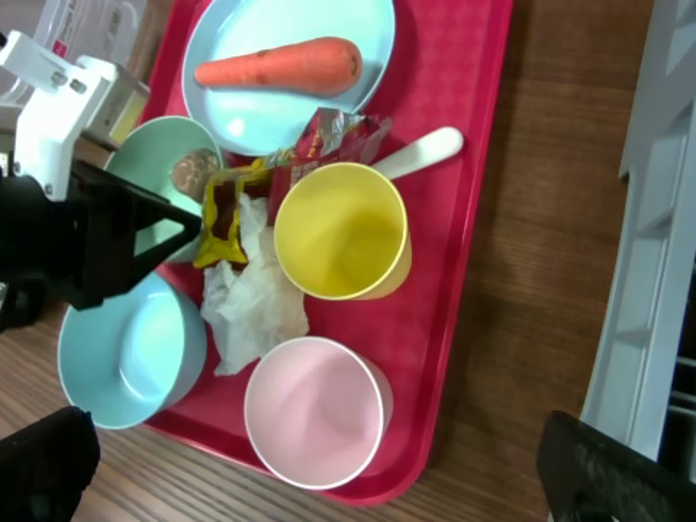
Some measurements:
[request] Quick check: fingertips to the white spoon located at column 424, row 148, along the approach axis, how far, in cm? Use a full sentence.
[reply] For the fingertips to be even with the white spoon located at column 424, row 148, the arm must advance 25.7 cm.
[request] Within 5 cm, is the end effector aimed at the white spoon located at column 424, row 148?
[reply] no
